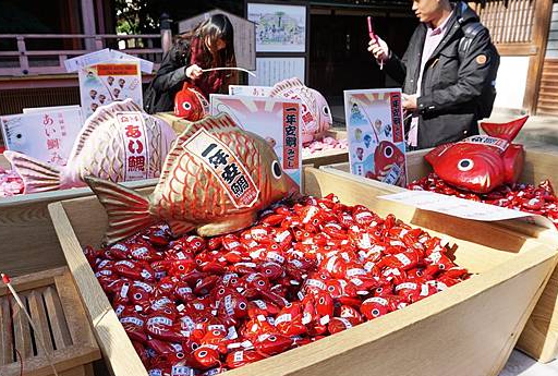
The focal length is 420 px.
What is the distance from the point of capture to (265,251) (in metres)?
1.50

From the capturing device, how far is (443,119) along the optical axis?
2.54m

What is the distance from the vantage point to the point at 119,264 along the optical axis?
1373 mm

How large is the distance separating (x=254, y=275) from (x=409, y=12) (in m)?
11.5

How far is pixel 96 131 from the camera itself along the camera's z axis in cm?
191

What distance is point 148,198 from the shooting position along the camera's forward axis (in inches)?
64.3

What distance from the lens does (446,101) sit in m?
2.38

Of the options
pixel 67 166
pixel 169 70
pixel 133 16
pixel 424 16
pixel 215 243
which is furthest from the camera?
pixel 133 16

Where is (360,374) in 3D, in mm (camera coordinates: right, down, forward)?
(163, 375, 857)

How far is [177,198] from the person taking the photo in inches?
62.2

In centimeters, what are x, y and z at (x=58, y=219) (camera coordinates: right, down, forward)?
(-79, 11, 148)

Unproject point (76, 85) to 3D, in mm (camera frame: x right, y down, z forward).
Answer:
(-3114, -1578, 6330)

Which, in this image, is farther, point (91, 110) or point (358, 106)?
point (91, 110)

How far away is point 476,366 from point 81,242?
1443mm

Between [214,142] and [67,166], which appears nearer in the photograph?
[214,142]

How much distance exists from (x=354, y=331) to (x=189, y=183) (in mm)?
916

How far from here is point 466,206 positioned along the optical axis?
1.37 meters

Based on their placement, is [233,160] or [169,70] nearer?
[233,160]

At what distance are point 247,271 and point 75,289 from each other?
520mm

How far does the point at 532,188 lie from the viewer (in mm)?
2259

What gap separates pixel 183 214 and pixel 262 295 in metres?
0.55

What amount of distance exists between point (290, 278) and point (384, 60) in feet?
6.40

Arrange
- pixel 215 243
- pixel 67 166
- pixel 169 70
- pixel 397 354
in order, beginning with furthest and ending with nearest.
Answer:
pixel 169 70, pixel 67 166, pixel 215 243, pixel 397 354
